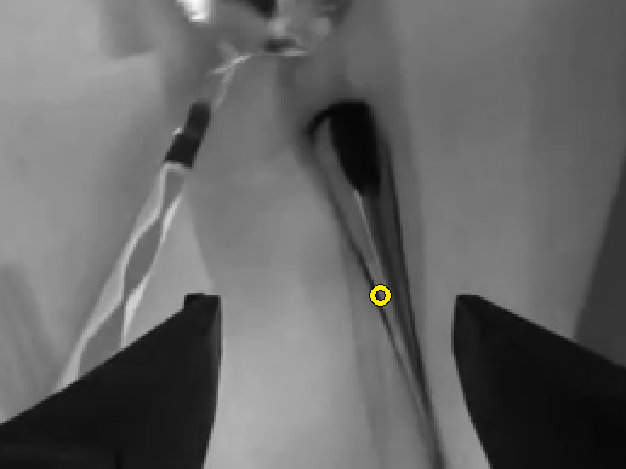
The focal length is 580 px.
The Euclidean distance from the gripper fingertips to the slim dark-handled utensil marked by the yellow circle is 5 cm.
